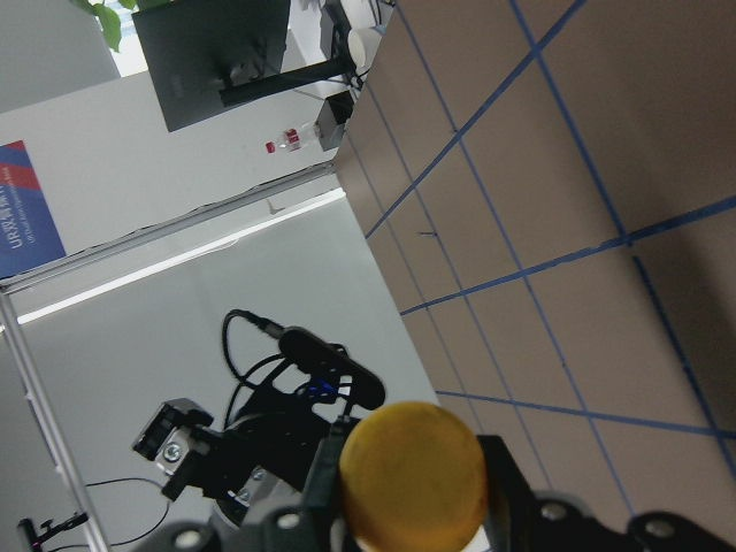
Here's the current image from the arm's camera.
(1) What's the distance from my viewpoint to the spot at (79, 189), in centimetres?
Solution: 256.6
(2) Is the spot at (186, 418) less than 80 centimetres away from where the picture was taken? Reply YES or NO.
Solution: YES.
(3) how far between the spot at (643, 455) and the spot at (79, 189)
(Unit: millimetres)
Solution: 2650
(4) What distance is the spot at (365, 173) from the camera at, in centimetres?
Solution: 115.5
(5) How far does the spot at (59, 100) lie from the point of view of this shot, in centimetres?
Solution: 259.3
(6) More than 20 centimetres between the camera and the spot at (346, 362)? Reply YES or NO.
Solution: YES.
